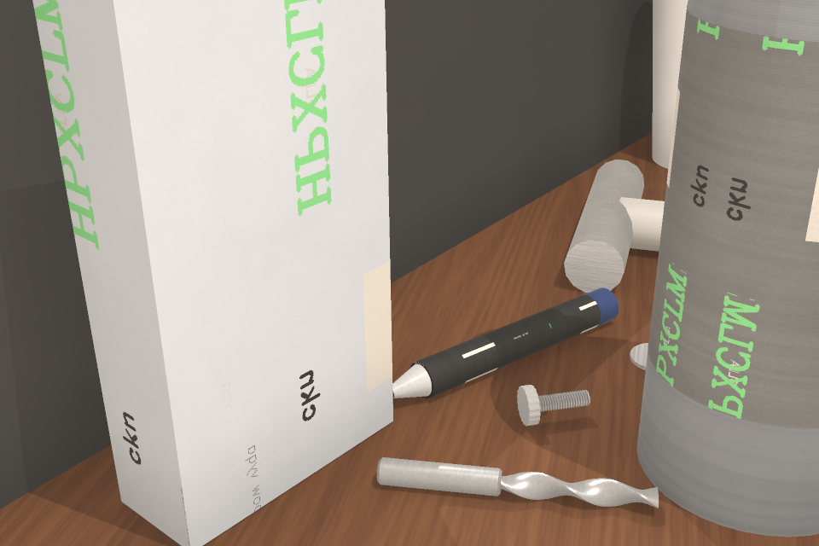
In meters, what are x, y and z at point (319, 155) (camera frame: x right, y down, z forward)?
(-0.026, -0.034, 0.284)

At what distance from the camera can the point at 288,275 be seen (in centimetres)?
28.9

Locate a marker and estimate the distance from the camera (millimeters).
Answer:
(506, 345), 378 millimeters

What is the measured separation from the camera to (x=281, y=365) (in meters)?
0.298

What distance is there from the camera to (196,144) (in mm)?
249

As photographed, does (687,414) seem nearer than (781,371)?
No

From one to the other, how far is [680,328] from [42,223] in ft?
0.642

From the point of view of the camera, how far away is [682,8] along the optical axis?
537 mm

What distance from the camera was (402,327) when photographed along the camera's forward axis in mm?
416

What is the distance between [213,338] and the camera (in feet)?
0.897

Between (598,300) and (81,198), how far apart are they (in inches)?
8.81

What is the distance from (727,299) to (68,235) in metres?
0.200

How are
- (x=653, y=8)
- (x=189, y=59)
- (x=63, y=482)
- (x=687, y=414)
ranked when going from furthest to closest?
1. (x=653, y=8)
2. (x=63, y=482)
3. (x=687, y=414)
4. (x=189, y=59)

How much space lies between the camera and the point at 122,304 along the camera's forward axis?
267 millimetres

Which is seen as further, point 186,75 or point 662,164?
point 662,164

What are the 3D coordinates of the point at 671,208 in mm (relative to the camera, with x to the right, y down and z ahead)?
(77, -19, 287)

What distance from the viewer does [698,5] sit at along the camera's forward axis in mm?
259

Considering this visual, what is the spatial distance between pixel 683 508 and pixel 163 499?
16.2cm
